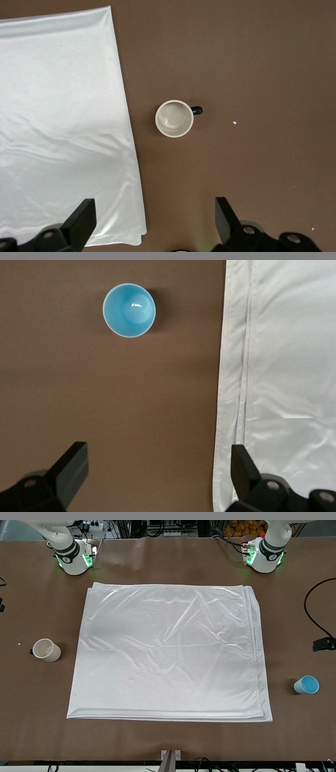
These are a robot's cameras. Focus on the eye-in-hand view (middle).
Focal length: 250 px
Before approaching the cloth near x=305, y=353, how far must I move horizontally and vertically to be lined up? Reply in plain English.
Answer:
Along its own axes, the gripper should go toward the cloth near x=305, y=353 by 24.8 cm right and 5.4 cm up.
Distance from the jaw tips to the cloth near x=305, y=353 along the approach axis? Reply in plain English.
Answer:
Along where the gripper points, the separation between its tips and the cloth near x=305, y=353 is 28.8 cm.
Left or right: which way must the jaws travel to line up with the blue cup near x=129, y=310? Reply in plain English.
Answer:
Aligning the TCP with the blue cup near x=129, y=310 requires a shift to the left.
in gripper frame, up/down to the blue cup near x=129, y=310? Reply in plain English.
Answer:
On the wrist cam picture, the blue cup near x=129, y=310 is away from where the fingers aim, vertically, by 13.0 cm up.
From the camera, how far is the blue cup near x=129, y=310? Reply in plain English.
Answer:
The camera's distance to the blue cup near x=129, y=310 comes out to 43.0 cm.
